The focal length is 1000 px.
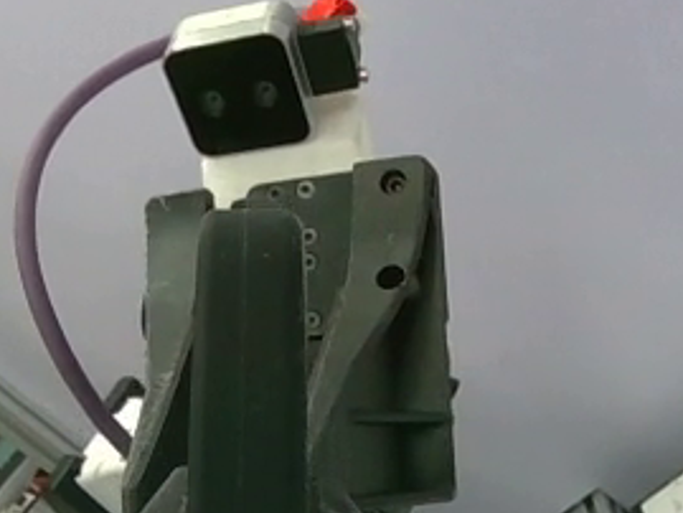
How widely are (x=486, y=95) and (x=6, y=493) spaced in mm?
564

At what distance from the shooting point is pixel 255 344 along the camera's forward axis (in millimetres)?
108

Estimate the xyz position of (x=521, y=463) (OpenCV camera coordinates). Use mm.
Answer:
(154, 178, 853)

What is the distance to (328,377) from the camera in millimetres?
253

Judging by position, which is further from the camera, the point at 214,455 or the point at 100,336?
the point at 100,336

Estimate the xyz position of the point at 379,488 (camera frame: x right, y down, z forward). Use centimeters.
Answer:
(1.1, 6.5, 27.5)

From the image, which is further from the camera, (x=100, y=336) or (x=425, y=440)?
(x=100, y=336)

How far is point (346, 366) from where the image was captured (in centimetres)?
25.8

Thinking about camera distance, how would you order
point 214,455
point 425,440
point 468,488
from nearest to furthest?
point 214,455 → point 425,440 → point 468,488

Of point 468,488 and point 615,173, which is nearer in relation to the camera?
point 615,173

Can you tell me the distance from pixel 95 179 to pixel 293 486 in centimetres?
70.1

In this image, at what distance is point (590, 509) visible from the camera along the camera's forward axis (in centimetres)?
84.7

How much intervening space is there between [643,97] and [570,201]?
89mm

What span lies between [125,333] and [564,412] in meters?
0.370

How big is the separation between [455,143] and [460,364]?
18.2cm

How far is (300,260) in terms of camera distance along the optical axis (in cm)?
11.7

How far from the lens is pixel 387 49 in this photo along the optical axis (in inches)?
29.13

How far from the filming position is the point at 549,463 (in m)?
0.853

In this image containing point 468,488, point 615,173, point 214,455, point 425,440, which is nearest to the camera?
point 214,455

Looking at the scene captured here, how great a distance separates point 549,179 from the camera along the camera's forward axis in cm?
77.1

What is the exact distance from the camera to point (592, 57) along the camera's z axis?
741 mm

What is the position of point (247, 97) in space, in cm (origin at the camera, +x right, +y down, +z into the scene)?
(-3.1, -5.1, 32.9)

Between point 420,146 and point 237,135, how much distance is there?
1.439 feet
